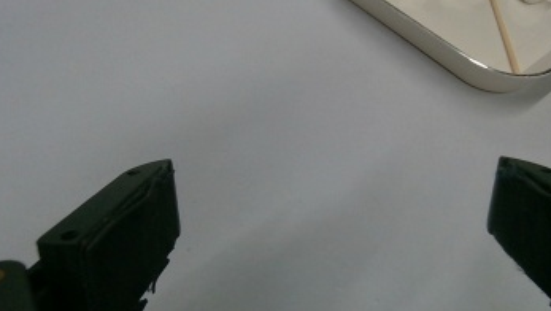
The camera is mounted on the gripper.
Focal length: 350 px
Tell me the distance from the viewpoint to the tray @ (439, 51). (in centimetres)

17.8

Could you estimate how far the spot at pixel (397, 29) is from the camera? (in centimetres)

19.5

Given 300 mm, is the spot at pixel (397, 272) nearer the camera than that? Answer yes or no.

Yes

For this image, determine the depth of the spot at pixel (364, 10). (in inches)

8.4

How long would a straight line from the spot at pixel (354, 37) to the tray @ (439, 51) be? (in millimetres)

49

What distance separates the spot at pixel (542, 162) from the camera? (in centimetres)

15.3

